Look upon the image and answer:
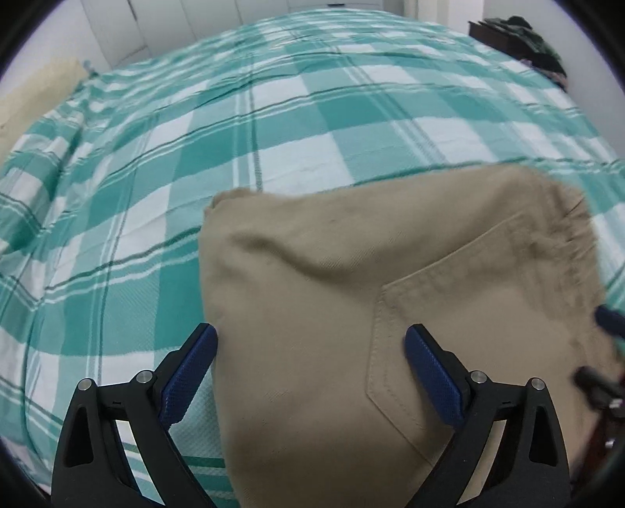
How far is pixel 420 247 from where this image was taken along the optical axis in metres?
0.114

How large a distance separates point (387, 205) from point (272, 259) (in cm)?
6.8

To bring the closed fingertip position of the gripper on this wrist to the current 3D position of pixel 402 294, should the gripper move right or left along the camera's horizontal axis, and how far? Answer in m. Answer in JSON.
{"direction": "right", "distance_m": 0.047}

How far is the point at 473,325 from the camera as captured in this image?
10.3cm

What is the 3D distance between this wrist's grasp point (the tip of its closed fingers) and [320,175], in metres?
0.120

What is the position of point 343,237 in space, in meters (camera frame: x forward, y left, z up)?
(0.120, -0.017, 0.010)

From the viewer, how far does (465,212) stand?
0.365ft

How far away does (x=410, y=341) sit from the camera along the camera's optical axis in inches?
3.91

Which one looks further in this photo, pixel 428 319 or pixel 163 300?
pixel 163 300

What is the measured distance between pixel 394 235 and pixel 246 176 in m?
0.147

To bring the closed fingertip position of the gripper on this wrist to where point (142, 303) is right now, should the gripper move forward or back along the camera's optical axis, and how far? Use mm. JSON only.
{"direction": "forward", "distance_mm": 28}

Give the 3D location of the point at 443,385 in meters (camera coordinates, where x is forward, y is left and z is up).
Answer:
(0.069, -0.049, -0.046)

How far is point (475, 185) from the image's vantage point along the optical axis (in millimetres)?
115

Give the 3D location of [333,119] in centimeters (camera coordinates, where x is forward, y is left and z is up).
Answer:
(22.5, -2.6, 14.8)

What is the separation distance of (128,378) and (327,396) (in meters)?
0.154

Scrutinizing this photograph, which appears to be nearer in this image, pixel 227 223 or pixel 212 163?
pixel 227 223

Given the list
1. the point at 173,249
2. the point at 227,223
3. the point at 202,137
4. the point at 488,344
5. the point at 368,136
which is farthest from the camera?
the point at 202,137

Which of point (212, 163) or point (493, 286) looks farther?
point (212, 163)

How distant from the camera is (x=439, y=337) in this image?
103mm

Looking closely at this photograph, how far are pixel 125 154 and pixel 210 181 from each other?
0.232 meters

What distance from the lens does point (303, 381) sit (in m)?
0.096

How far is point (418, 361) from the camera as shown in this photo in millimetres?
91

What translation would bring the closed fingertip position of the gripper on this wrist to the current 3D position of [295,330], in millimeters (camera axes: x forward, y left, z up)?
(-24, 6, 2)

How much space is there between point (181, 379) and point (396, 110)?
11.73 inches

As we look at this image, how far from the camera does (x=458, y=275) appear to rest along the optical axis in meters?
0.110

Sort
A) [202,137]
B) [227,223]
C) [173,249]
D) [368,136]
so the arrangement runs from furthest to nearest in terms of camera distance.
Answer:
[202,137] → [368,136] → [173,249] → [227,223]
